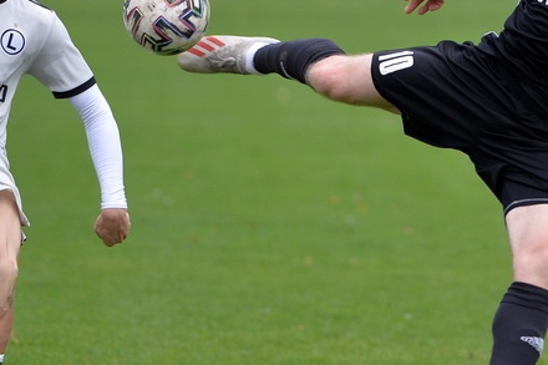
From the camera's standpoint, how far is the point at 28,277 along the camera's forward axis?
61.7 feet

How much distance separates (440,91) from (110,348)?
3.74 metres

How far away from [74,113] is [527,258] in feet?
75.4

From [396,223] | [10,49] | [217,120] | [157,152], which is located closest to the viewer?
[10,49]

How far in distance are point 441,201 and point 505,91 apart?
13090 mm

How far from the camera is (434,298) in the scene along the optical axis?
60.0ft

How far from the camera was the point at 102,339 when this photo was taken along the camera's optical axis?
15.8 metres

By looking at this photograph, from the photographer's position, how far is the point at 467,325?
55.9 ft

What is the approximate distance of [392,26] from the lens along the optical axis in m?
53.5

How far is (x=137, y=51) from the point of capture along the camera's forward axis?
1864 inches

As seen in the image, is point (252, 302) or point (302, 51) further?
point (252, 302)

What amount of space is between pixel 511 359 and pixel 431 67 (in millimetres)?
2259

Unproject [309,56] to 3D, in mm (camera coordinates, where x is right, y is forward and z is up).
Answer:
(165, 12968, 585)

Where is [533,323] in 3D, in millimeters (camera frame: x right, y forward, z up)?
(1003, 10771, -544)

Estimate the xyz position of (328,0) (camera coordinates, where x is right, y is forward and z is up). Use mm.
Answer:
(1301, 66930, 4368)

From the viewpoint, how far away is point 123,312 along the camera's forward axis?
17.2m

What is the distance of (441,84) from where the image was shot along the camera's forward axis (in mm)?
12416

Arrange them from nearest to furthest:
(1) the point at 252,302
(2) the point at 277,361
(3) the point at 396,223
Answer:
(2) the point at 277,361, (1) the point at 252,302, (3) the point at 396,223

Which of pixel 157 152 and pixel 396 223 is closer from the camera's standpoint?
pixel 396 223

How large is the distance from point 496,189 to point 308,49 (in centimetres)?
141

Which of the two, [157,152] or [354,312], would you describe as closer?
[354,312]

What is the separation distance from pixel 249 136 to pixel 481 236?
32.3 feet

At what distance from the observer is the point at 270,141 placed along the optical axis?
3141 cm
